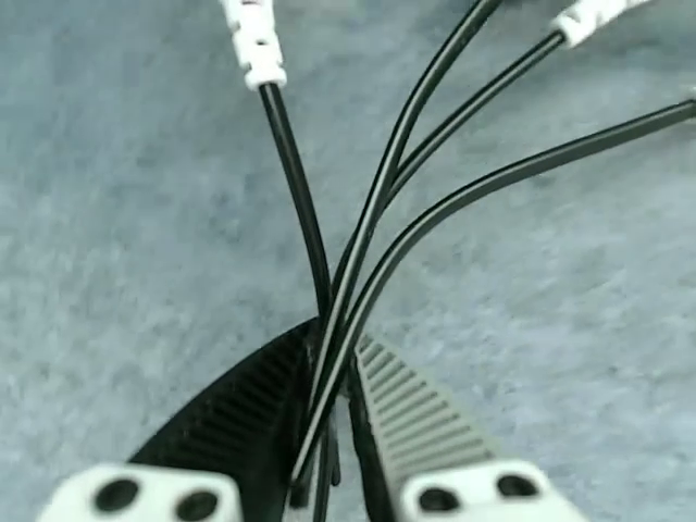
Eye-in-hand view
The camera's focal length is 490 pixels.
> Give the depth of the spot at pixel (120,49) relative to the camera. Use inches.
5.4 in
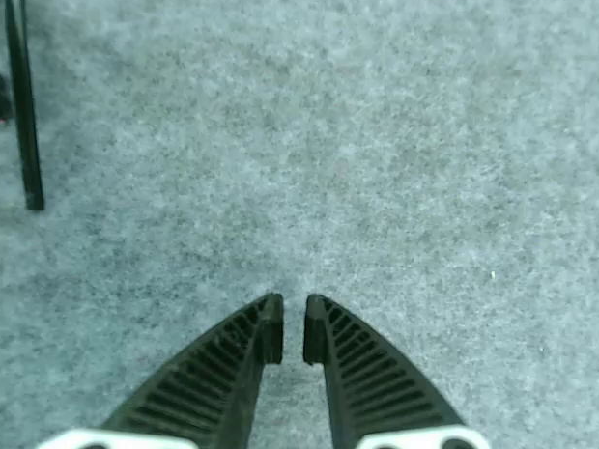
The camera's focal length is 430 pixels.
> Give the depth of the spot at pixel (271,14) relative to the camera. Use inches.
5.7 in
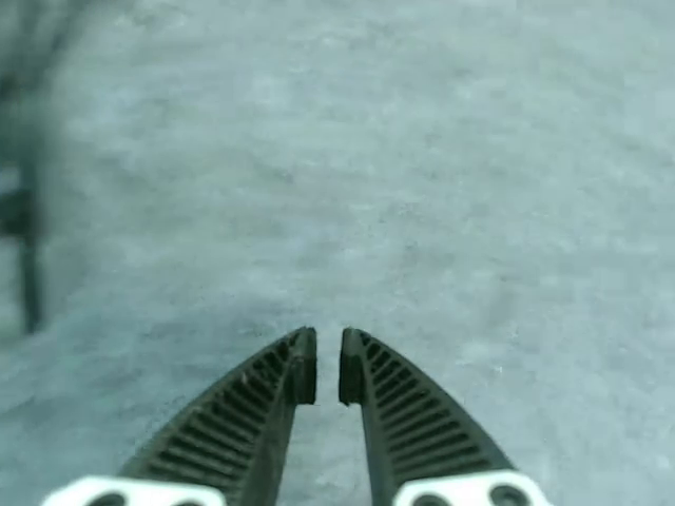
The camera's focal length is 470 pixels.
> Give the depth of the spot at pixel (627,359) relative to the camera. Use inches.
6.0 in
